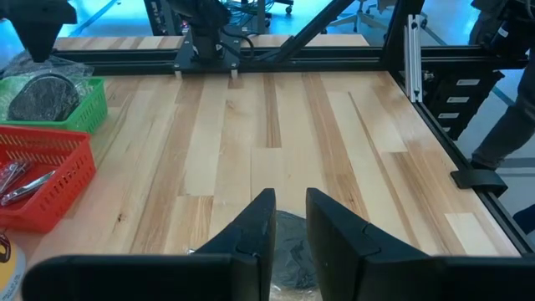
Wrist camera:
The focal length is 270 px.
**is the green basket at [86, 118] too far away for the fingertips if they can only reach 900 mm? Return a boolean.**
false

**Tell me: right or left, which direction moves the gripper away from the red basket at [56, 149]?**
right

**Suppose the gripper extends 460 mm forward. Do the fingertips end up beyond the point level with the red basket at [56, 149]? Return a boolean.**
true

